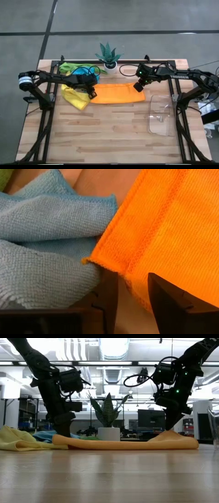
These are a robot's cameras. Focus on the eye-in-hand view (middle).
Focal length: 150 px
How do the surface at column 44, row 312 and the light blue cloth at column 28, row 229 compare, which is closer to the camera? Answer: surface at column 44, row 312
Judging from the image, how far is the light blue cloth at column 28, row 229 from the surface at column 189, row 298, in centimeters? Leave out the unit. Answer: 10.8
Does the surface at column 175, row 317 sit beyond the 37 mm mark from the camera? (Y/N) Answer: Y
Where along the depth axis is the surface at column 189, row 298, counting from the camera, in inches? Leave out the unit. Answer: 2.5
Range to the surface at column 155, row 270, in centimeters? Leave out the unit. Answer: 11.0
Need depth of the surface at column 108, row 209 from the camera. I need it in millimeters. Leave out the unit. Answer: 119
